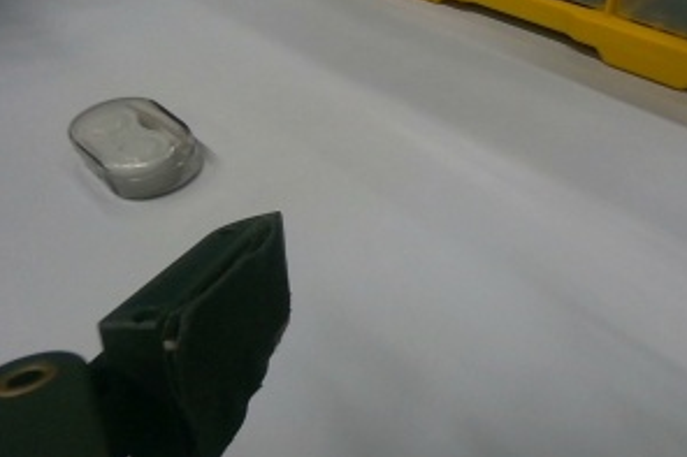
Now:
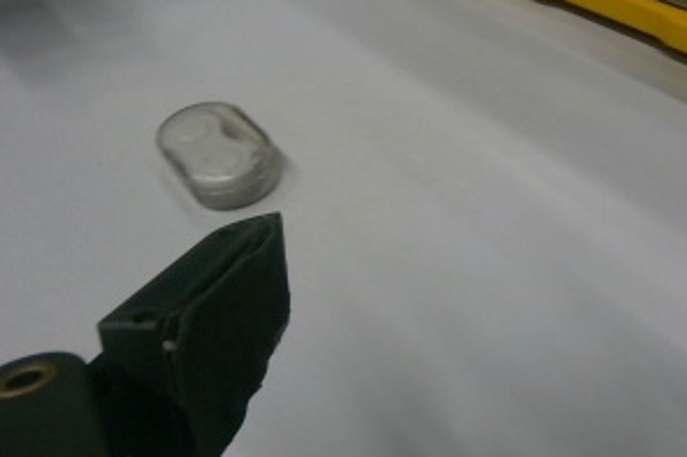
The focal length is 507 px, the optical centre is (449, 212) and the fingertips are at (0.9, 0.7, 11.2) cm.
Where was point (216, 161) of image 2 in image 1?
[132, 150]
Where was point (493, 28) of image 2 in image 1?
[414, 32]
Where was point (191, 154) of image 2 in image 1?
[105, 145]
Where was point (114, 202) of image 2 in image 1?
[22, 197]
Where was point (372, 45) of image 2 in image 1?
[295, 47]
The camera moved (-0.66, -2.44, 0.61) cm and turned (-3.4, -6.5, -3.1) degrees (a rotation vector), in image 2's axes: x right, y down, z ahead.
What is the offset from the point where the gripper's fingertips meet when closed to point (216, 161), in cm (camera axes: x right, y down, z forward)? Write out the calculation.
Same point in image 1: (132, 150)
Lens distortion: small
Without the rotation = (132, 150) rotated by (3.4, 6.5, 3.1) degrees = (209, 109)
Parallax in y = 109 − 161 = -52 px
Pixels from centre = 109 − 212 = -103 px
Depth = (focal length × move down − pixels from centre × move ahead) / parallax = (507 × (-2.44) − (-103) × 0.61) / (-52) = (-1237.08 − (-62.83)) / (-52) = -1174.25 / (-52) = 22.6 cm
Right of the camera = (x − centre x) × depth / focal length = (216 − 449) × 22.6 / 507 = -10.4 cm
Down from the camera = (y − centre y) × depth / focal length = (161 − 212) × 22.6 / 507 = -2.3 cm
From the fingertips = (right, down, depth) − fingertips = (-10.4, -2.3, 22.6) − (0.9, 0.7, 11.2) = (-11.3, -3.0, 11.4) cm
Between the fingers? no
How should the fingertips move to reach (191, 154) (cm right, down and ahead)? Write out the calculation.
Same point in image 1: (105, 145)
Lens distortion: small
Without the rotation = (105, 145) rotated by (3.4, 6.5, 3.1) degrees = (185, 103)
Parallax in y = 103 − 154 = -51 px
Pixels from centre = 103 − 212 = -109 px
Depth = (focal length × move down − pixels from centre × move ahead) / parallax = (507 × (-2.44) − (-109) × 0.61) / (-51) = (-1237.08 − (-66.49)) / (-51) = -1170.59 / (-51) = 23.0 cm
Right of the camera = (x − centre x) × depth / focal length = (191 − 449) × 23.0 / 507 = -11.7 cm
Down from the camera = (y − centre y) × depth / focal length = (154 − 212) × 23.0 / 507 = -2.6 cm
From the fingertips = (right, down, depth) − fingertips = (-11.7, -2.6, 23.0) − (0.9, 0.7, 11.2) = (-12.6, -3.3, 11.8) cm
Between the fingers? no
